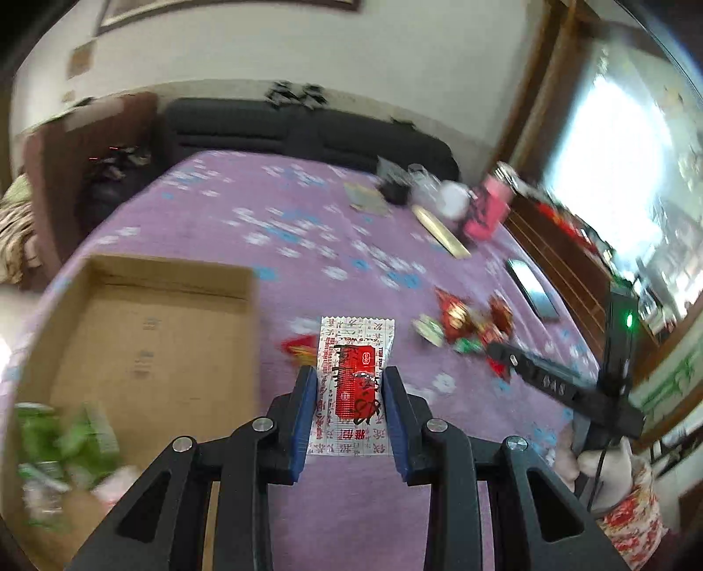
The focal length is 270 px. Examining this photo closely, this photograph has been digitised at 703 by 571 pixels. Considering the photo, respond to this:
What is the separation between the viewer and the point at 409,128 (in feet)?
4.488

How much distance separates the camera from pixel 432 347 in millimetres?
284

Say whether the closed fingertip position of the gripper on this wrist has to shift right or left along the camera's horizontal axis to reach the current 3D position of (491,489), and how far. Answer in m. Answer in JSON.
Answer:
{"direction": "right", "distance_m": 0.043}

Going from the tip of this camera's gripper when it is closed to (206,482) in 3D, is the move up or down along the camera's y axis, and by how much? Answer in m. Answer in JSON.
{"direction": "down", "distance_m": 0.018}

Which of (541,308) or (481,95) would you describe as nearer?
(541,308)

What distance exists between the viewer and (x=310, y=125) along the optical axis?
119.7cm

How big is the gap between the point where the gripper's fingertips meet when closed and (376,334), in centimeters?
2.5

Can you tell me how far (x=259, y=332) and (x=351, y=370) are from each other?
14.6cm

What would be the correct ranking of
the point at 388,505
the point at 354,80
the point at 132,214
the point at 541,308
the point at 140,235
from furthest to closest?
the point at 354,80, the point at 541,308, the point at 132,214, the point at 140,235, the point at 388,505

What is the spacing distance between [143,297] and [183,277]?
0.051 meters

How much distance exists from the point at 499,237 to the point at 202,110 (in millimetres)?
1537

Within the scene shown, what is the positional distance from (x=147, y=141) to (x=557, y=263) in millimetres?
2186

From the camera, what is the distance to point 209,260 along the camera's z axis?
11.16 inches

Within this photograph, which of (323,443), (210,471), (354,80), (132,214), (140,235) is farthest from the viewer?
(354,80)

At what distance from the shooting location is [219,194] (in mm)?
406

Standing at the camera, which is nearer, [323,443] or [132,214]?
[323,443]

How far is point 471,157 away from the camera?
1.592 m

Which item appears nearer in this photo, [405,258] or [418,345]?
[418,345]

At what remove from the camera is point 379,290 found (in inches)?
12.86

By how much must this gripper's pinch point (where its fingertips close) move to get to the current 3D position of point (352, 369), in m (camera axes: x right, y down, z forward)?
(0.002, -0.005, -0.013)

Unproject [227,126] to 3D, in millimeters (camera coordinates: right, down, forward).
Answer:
(-639, -941, 1109)

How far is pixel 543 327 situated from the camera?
1.209 feet

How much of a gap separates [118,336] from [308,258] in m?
0.239

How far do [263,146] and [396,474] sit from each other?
4.877 ft

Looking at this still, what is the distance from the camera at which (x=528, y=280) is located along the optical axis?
1.509 feet

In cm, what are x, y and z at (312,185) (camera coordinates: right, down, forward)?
(-7.3, -24.2, 51.8)

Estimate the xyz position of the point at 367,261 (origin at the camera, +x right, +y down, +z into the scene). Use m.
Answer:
(0.027, -0.056, 0.364)
